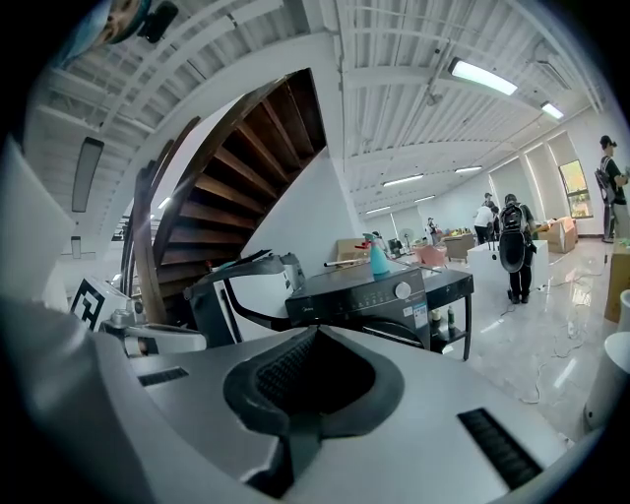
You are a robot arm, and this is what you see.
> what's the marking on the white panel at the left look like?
It's a bold black-and-white blocky square pattern, like a fiducial tag.
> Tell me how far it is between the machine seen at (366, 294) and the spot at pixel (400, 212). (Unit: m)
5.65 metres
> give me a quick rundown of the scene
It's a fisheye view of a bright white indoor space with a ribbed ceiling, strip lights and a shiny pale floor. A dark wooden staircase rises on the left, and a dark appliance with a round knob sits near the middle with a teal spray bottle by it. Several people are standing around on the right and further back, some wearing backpacks.
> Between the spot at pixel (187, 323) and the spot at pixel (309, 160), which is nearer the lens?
the spot at pixel (187, 323)
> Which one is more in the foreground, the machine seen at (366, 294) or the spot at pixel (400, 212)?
the machine seen at (366, 294)
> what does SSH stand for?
Secure Shell
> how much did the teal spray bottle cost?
Can't tell its price from a photo.
